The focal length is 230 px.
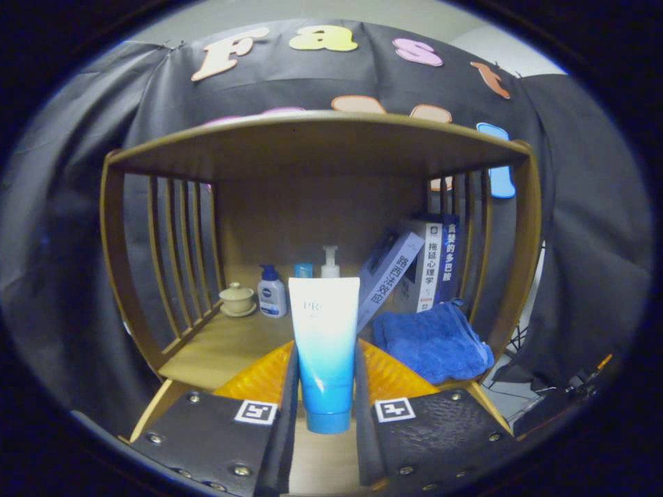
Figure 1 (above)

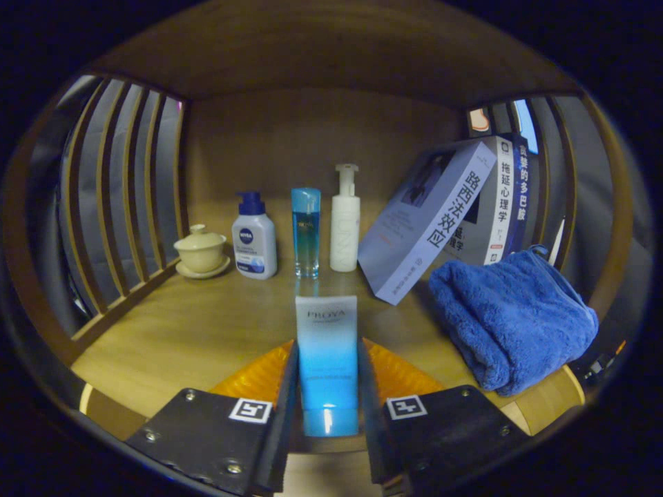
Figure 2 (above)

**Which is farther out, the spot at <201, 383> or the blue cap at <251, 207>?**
blue cap at <251, 207>

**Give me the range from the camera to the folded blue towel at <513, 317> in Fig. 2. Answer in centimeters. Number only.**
12.4

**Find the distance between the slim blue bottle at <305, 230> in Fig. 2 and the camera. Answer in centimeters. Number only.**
30.6

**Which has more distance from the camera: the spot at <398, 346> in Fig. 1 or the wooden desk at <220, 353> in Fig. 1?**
wooden desk at <220, 353> in Fig. 1

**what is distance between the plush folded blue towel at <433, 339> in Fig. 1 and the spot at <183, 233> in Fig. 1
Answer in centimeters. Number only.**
50.0

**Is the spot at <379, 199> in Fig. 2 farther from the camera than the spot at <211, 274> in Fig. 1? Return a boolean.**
False

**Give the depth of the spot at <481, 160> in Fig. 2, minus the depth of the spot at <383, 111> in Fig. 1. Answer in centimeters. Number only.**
-29.9

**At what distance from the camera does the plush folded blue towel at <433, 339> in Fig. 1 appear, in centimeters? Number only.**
30.4

